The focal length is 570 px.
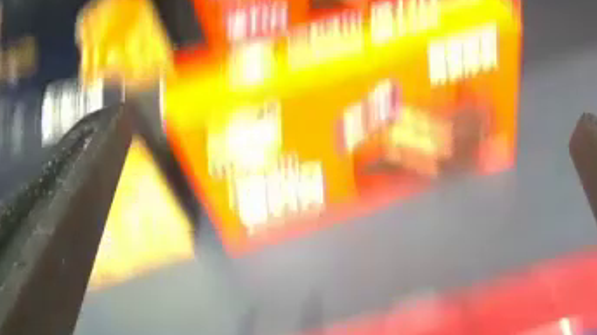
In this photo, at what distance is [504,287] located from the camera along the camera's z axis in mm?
277

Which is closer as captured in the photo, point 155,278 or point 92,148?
point 92,148

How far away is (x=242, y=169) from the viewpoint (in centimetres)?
29.4

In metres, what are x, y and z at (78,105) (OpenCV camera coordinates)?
(-0.104, -0.030, 0.271)

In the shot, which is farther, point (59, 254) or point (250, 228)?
point (250, 228)

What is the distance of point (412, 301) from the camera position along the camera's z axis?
28.1cm

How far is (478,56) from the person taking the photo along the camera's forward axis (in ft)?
0.896

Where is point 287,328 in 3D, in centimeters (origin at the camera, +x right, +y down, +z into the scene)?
(-0.5, 8.1, 28.5)

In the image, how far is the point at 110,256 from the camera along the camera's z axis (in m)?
0.324

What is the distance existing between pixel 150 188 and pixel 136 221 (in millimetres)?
26

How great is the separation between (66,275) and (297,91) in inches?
7.28

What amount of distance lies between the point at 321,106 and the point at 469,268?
11.1 cm

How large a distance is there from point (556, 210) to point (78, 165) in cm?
26.5

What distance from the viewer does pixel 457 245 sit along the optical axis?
0.297 m

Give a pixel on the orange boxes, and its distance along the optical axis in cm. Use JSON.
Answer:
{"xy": [323, 68], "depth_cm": 26.4}

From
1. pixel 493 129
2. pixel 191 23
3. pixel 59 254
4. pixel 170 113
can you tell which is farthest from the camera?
pixel 191 23

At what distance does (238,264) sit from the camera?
0.318m

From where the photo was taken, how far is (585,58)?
37.4cm
